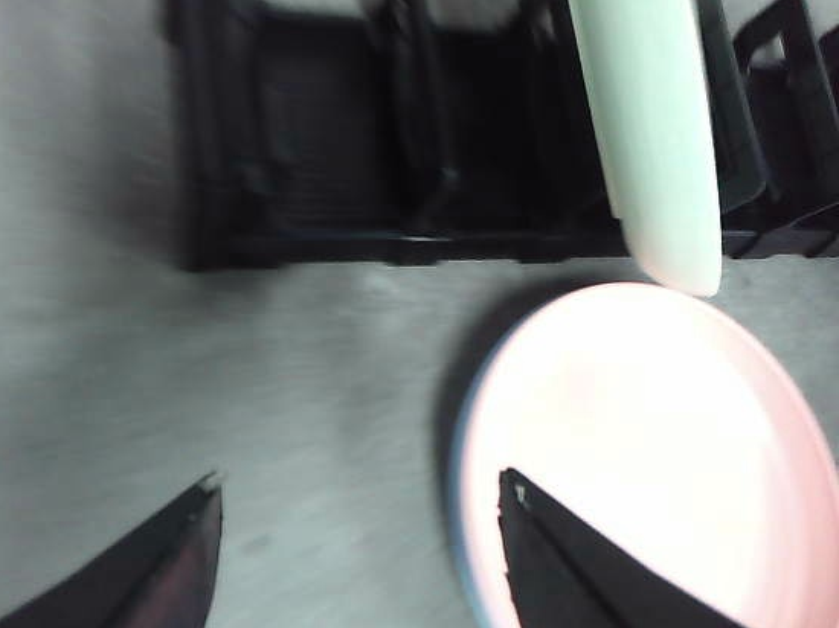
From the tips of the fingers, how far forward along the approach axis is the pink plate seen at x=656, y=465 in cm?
Along the gripper's pointing direction, the pink plate seen at x=656, y=465 lies ahead of the fingertips by 19 cm.
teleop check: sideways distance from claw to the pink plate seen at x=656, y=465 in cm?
The lateral move that lines the hand up with the pink plate seen at x=656, y=465 is 14 cm right.
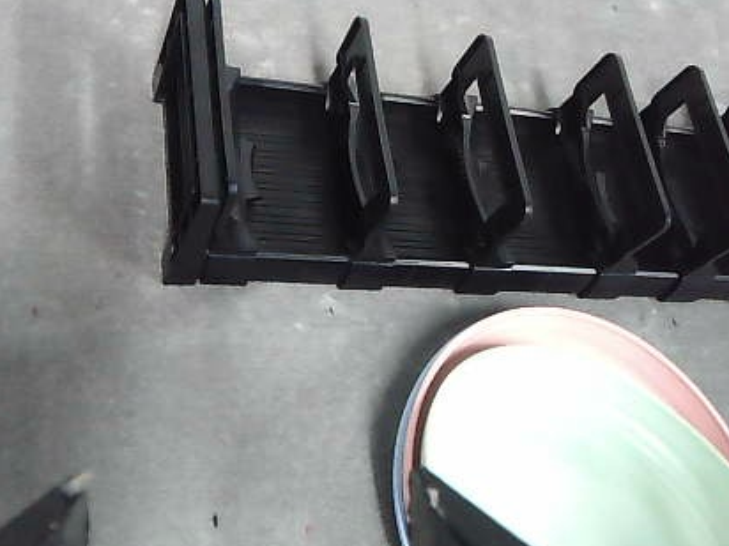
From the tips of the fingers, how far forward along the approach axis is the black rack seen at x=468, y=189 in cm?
Along the gripper's pointing direction, the black rack seen at x=468, y=189 lies ahead of the fingertips by 32 cm.
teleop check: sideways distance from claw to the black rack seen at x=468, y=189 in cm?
The lateral move that lines the hand up with the black rack seen at x=468, y=189 is 12 cm right.
